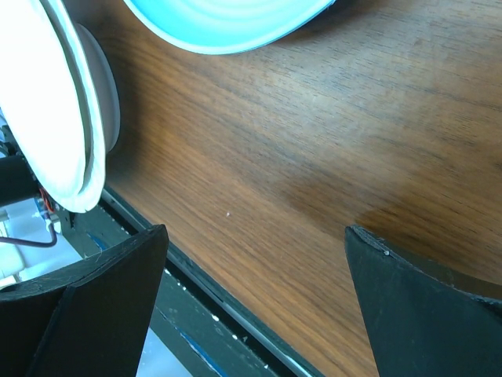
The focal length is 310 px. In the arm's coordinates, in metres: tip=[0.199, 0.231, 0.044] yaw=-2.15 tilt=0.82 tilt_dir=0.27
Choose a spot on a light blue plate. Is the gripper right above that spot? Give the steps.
Light blue plate: at (202, 27)
Where the gripper would land: (294, 207)
Error right in the picture ≈ -0.044 m
Error up in the picture ≈ 0.093 m
Picture right, in the arm's axes = (cos(yaw), sin(yaw)) = (cos(-2.15), sin(-2.15)) = (-0.547, -0.837)
Picture up, in the arm's axes = (-sin(yaw), cos(yaw)) = (0.837, -0.547)
Move = error right · picture right + error up · picture up = -0.044 · (-0.547, -0.837) + 0.093 · (0.837, -0.547) = (0.102, -0.014) m
Goal = tip + move = (0.199, 0.231) + (0.102, -0.014) = (0.301, 0.217) m
Distance to move = √(0.102² + (-0.014)²) = 0.103 m
Lined up (within 0.02 m)? 0.103 ≥ 0.02, so no
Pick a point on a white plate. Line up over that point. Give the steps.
White plate: at (39, 100)
Where the gripper would land: (294, 207)
Error right in the picture ≈ -0.233 m
Error up in the picture ≈ 0.052 m
Picture right, in the arm's axes = (cos(yaw), sin(yaw)) = (cos(-2.15), sin(-2.15)) = (-0.547, -0.837)
Picture up, in the arm's axes = (-sin(yaw), cos(yaw)) = (0.837, -0.547)
Move = error right · picture right + error up · picture up = -0.233 · (-0.547, -0.837) + 0.052 · (0.837, -0.547) = (0.171, 0.167) m
Goal = tip + move = (0.199, 0.231) + (0.171, 0.167) = (0.370, 0.398) m
Distance to move = √(0.171² + 0.167²) = 0.239 m
Lined up before moving (within 0.02 m)? 0.239 ≥ 0.02, so no
